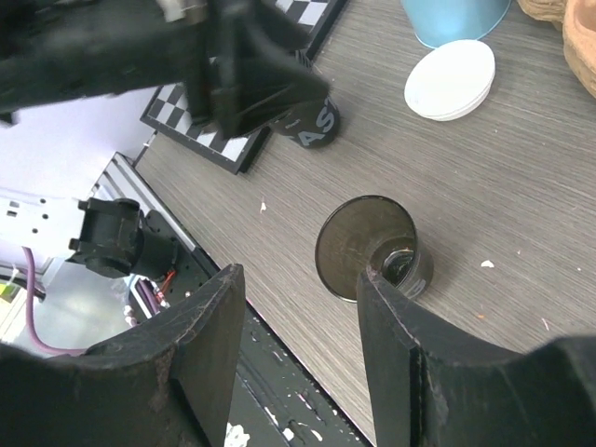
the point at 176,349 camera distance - 7.6 cm
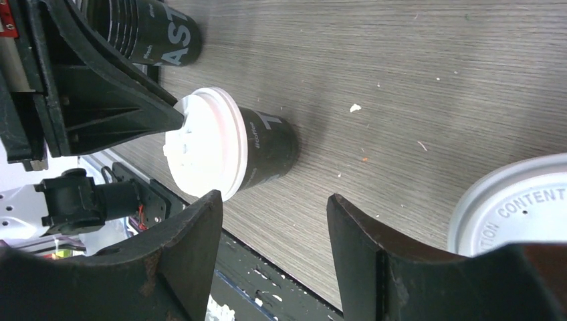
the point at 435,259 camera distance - 6.6 cm
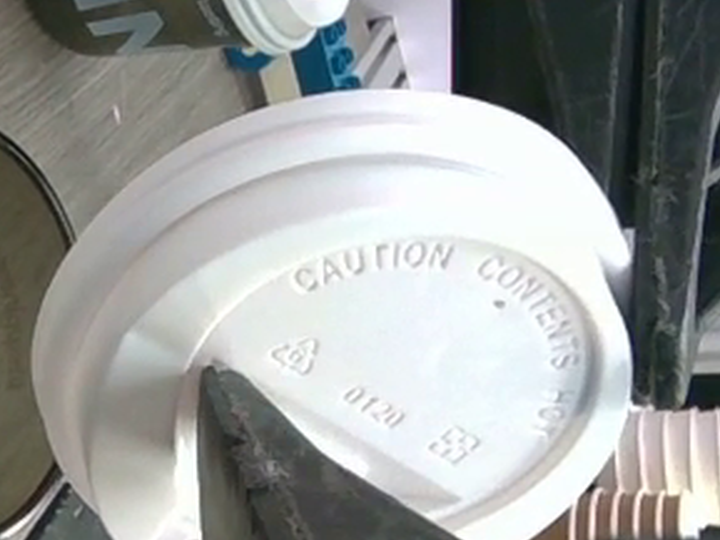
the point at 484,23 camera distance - 22.2 cm
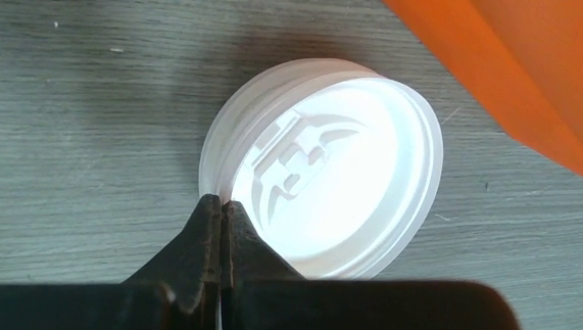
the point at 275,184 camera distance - 15.7 cm
